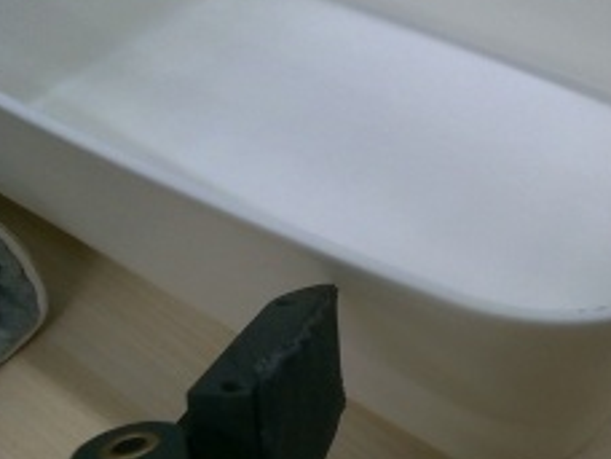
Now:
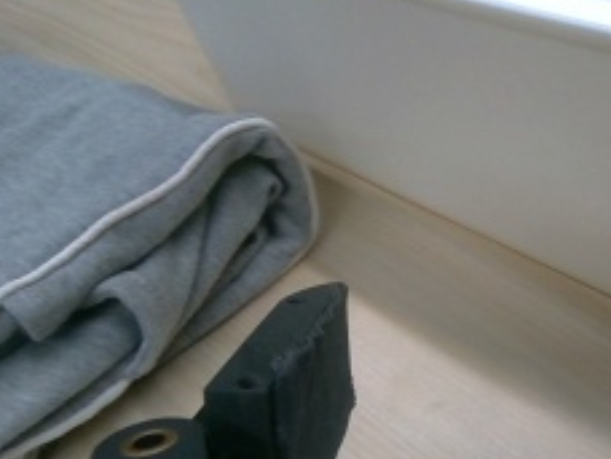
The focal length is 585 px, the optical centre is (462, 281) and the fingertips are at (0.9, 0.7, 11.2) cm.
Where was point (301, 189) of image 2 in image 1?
[13, 268]
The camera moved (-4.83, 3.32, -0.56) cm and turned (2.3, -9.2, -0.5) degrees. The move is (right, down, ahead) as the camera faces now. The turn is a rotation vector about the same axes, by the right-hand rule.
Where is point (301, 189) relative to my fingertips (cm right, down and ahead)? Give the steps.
Match in image 1: (13, 268)
Lens distortion: small
Without the rotation = (13, 268) rotated by (-2.3, 9.2, 0.5) degrees = (147, 289)
Parallax in x = 147 − 301 = -154 px
Pixels from centre = 147 − 462 = -315 px
Depth = (focal length × move right − pixels from centre × move ahead) / parallax = (585 × (-4.83) − (-315) × (-0.56)) / (-154) = (-2825.55 − 176.4) / (-154) = -3001.95 / (-154) = 19.5 cm
Right of the camera = (x − centre x) × depth / focal length = (301 − 462) × 19.5 / 585 = -5.4 cm
Down from the camera = (y − centre y) × depth / focal length = (189 − 281) × 19.5 / 585 = -3.1 cm
From the fingertips = (right, down, depth) − fingertips = (-5.4, -3.1, 19.5) − (0.9, 0.7, 11.2) = (-6.3, -3.8, 8.3) cm
Between the fingers? no
